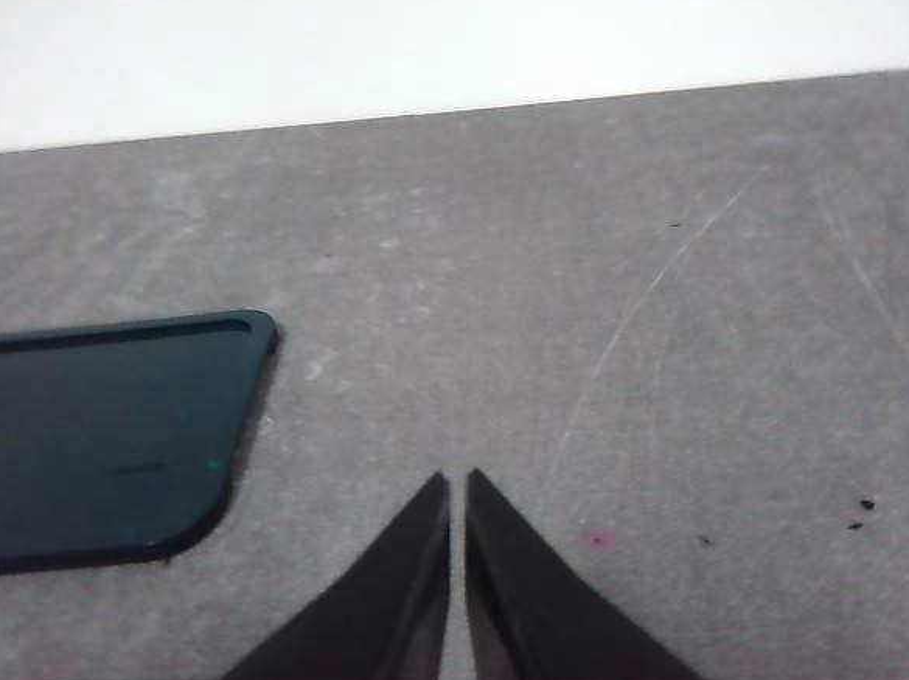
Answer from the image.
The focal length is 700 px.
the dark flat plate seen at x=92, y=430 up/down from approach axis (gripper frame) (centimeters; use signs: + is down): 9
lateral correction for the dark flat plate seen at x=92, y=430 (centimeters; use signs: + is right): -17
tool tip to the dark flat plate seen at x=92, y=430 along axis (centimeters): 18
